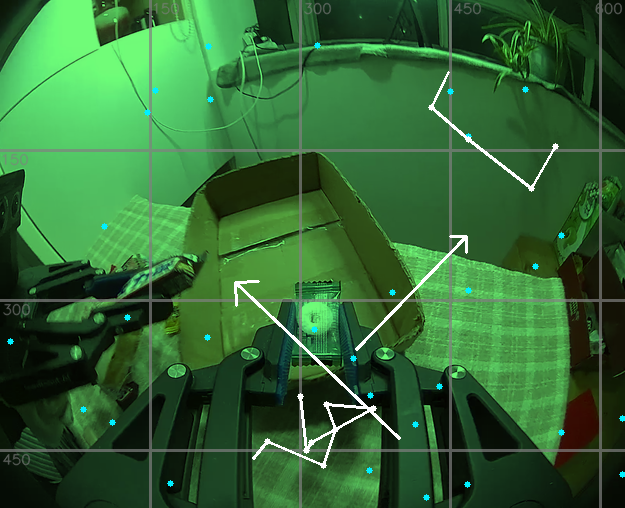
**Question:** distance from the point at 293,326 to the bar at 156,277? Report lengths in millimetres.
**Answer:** 87

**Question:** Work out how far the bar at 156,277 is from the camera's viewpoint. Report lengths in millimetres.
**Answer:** 119

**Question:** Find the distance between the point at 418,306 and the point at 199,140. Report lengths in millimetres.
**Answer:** 711

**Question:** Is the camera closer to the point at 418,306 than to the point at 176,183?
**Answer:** Yes.

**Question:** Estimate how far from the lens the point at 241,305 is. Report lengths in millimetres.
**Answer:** 228

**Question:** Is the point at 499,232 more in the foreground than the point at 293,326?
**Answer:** No.

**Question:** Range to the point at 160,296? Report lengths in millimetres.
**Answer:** 116

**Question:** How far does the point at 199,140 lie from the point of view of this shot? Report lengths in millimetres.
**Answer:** 607

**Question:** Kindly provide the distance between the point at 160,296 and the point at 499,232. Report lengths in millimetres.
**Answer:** 775

